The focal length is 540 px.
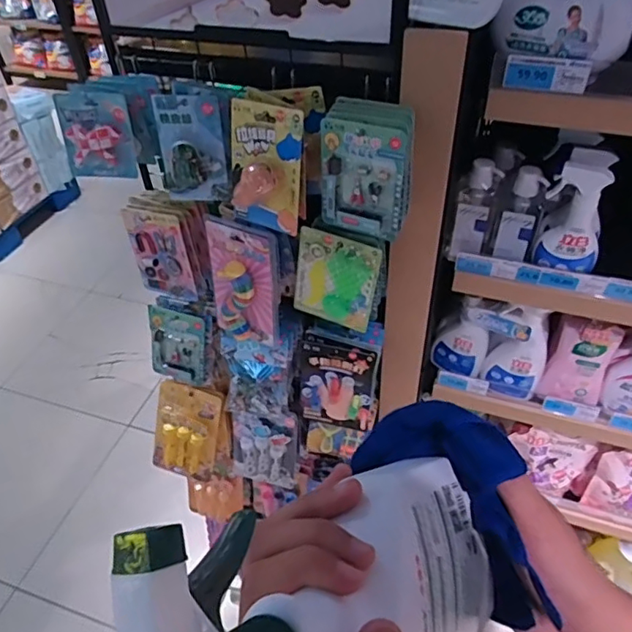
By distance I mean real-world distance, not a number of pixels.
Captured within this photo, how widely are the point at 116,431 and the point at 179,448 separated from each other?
1.050m

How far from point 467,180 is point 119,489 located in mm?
1636

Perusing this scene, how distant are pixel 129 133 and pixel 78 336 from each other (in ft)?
6.470

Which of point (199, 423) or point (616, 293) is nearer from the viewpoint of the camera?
point (616, 293)

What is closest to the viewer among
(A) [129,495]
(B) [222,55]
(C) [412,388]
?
(B) [222,55]

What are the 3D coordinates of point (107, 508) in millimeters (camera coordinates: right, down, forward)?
(-720, 667, 1875)

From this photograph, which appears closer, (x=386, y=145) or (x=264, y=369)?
(x=386, y=145)

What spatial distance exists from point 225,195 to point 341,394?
0.396 m

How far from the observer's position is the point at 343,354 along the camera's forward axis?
35.55 inches

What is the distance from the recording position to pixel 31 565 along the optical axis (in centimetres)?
176.5

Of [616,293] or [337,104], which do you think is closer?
[337,104]

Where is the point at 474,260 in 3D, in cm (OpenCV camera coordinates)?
(26.0, -9.2, 89.1)

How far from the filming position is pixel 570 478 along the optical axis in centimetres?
123.4

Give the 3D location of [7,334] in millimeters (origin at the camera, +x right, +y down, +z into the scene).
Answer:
(-1422, 86, 2499)

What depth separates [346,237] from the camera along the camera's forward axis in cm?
78.3

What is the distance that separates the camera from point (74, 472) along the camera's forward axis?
200.2cm

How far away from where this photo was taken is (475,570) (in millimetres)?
317

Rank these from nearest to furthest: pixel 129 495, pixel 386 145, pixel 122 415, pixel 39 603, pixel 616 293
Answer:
pixel 386 145
pixel 616 293
pixel 39 603
pixel 129 495
pixel 122 415

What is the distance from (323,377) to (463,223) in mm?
348

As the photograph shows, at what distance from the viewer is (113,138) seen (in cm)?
71.7

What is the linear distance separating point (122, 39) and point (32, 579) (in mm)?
1674

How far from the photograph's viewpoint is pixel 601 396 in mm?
1053

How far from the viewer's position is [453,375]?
1.110 m
